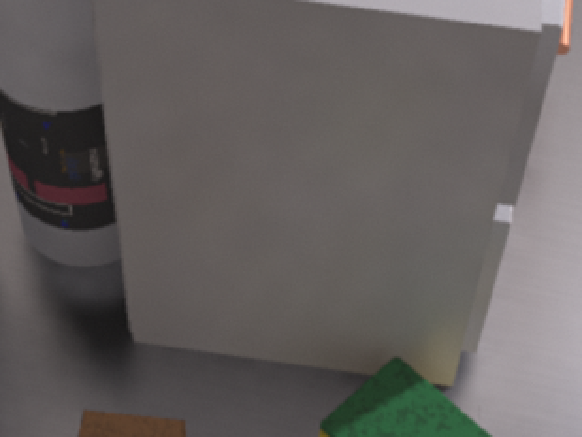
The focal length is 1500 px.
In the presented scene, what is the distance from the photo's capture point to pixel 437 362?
34.98 inches

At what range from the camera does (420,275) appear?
81.6 centimetres

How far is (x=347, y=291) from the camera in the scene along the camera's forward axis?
2.752 feet

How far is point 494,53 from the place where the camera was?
663 mm

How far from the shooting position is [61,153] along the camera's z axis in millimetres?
855

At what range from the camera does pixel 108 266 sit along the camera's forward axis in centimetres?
95.2
